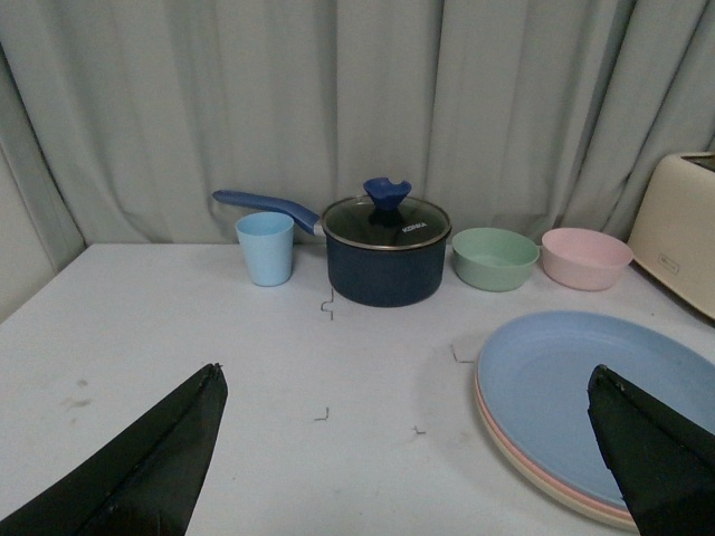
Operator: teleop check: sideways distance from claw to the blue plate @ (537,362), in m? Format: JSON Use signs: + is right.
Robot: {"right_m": 0.178}
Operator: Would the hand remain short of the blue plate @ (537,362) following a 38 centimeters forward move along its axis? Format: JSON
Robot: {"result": false}
